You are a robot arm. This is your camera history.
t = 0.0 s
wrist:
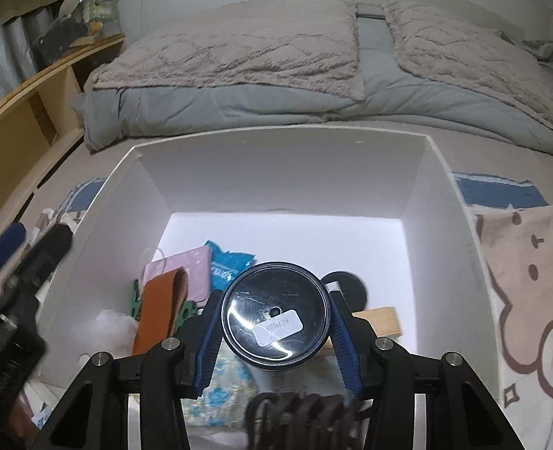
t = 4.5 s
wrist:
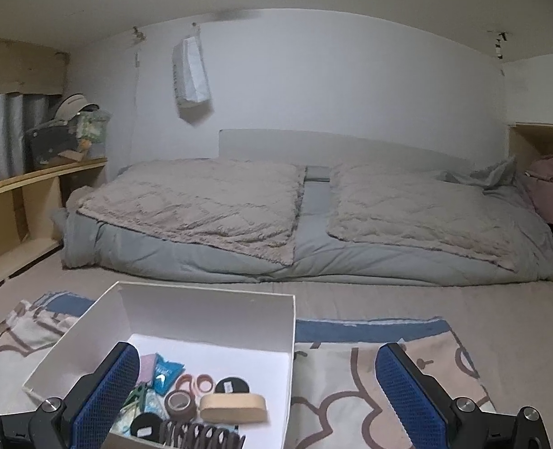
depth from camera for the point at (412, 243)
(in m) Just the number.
0.746
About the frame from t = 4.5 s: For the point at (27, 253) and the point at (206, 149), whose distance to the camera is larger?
point at (206, 149)
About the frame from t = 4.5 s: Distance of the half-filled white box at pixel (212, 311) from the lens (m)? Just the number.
0.418
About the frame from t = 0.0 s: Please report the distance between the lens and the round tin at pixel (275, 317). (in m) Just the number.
0.097
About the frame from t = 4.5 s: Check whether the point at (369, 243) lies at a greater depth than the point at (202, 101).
no
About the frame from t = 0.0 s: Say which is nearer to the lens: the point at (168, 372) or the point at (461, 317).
point at (168, 372)
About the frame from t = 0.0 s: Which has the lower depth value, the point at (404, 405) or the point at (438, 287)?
point at (404, 405)
